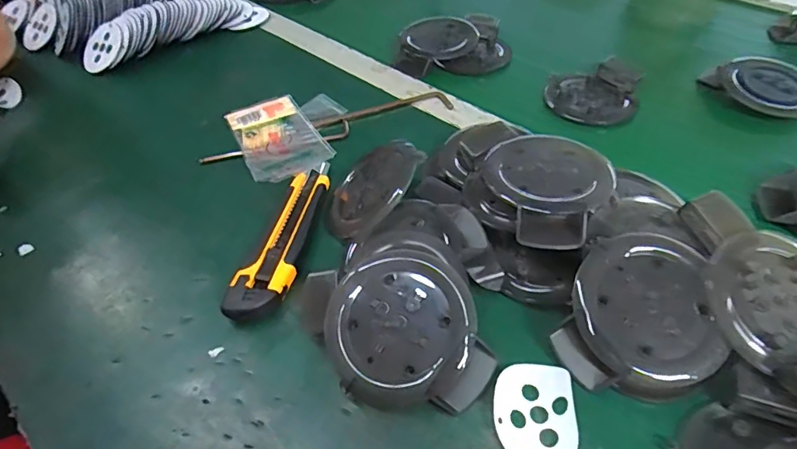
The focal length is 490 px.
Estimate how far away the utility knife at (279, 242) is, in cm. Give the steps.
Edge pixels: (329, 163), (233, 320)
True size across the line of sight ≈ 14.1 cm
Size in pixels = √((329 - 233)² + (320 - 163)²) = 184 px
Depth = focal length × true size / size in pixels = 490 × 14.1 / 184 = 37.5 cm
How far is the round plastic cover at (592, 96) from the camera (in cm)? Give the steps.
Edge pixels: (546, 106), (641, 76)
True size across the line of sight ≈ 10.2 cm
Size in pixels = √((641 - 546)² + (106 - 76)²) = 100 px
Depth = focal length × true size / size in pixels = 490 × 10.2 / 100 = 50.0 cm
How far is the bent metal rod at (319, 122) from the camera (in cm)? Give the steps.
Edge pixels: (199, 162), (449, 100)
True size across the line of sight ≈ 24.8 cm
Size in pixels = √((449 - 199)² + (162 - 100)²) = 258 px
Depth = focal length × true size / size in pixels = 490 × 24.8 / 258 = 47.1 cm
